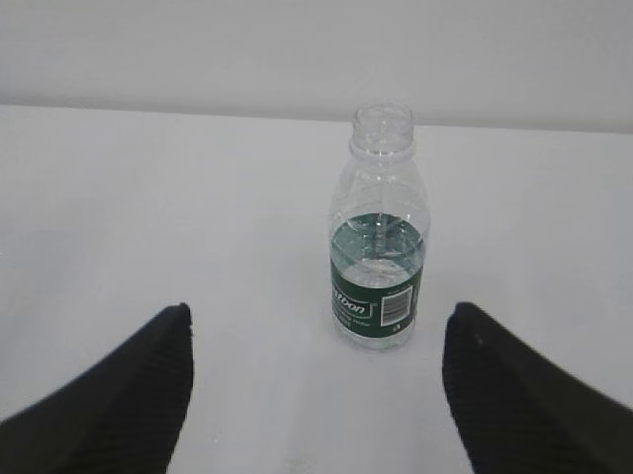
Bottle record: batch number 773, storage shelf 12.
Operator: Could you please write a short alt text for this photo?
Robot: A clear plastic bottle with a green label stands on a plain white surface, with dark gripper fingers in the foreground.
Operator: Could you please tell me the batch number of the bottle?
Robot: It's 773.
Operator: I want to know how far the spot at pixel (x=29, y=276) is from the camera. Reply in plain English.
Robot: Roughly 406 millimeters from the viewpoint.
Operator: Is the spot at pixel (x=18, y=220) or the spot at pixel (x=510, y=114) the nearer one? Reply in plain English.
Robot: The spot at pixel (x=18, y=220), it seems.
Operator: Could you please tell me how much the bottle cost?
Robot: Sorry, I can't tell its price from the photo.
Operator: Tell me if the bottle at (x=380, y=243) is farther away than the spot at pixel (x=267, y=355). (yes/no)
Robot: no
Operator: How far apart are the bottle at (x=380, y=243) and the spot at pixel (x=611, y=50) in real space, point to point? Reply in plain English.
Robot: They're about 367 millimeters apart.
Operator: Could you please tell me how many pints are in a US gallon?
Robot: There are 8 pints.
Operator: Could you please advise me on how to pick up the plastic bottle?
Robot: Please grip it gently around its sides, since thin plastic can crumple if squeezed too hard.
